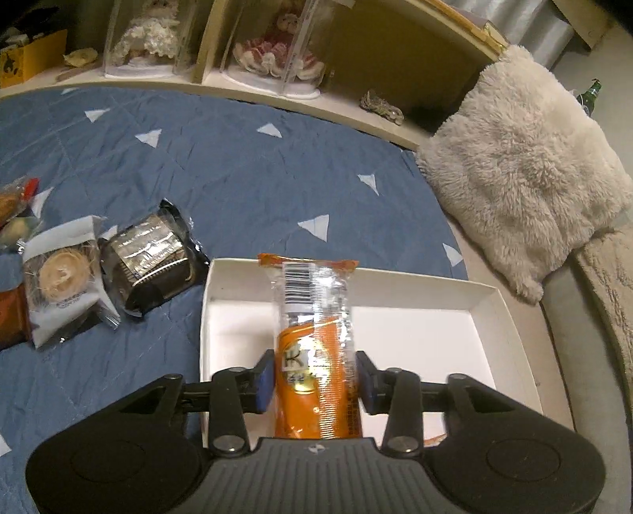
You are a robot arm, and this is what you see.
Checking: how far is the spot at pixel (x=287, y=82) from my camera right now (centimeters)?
41.4 cm.

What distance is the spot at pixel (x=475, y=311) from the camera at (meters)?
0.339 m.

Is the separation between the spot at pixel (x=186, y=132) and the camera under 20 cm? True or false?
False.

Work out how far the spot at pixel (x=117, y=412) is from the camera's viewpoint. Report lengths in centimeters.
6.4 cm.

